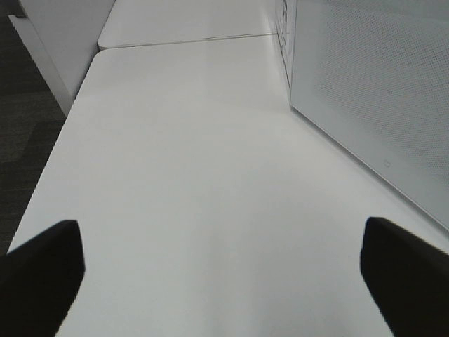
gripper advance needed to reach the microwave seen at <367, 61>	0.270 m
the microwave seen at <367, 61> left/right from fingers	Right: 0.154 m
